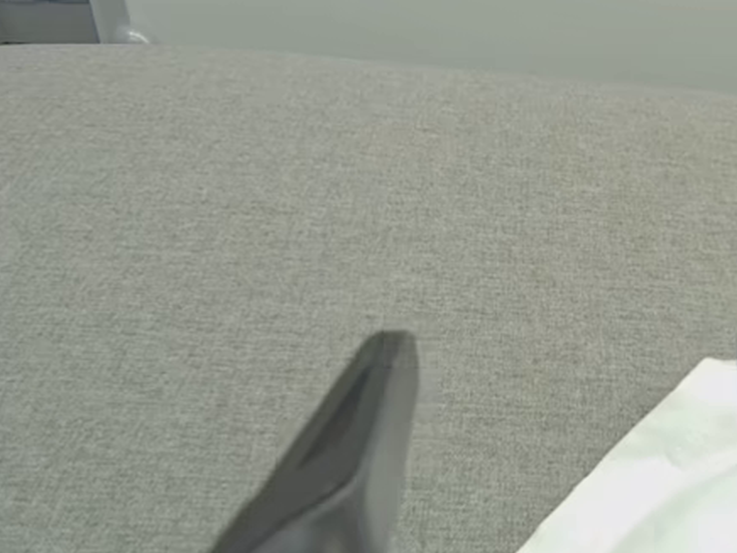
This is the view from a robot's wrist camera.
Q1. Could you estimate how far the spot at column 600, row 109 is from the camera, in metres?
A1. 0.389 metres

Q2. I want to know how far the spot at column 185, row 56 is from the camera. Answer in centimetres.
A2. 45.2 centimetres

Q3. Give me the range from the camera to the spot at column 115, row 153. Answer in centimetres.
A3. 36.0 centimetres

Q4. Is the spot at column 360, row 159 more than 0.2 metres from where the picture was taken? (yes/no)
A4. Yes

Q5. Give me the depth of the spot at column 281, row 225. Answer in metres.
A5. 0.313 metres

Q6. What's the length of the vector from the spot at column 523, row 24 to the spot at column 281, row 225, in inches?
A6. 15.9 inches

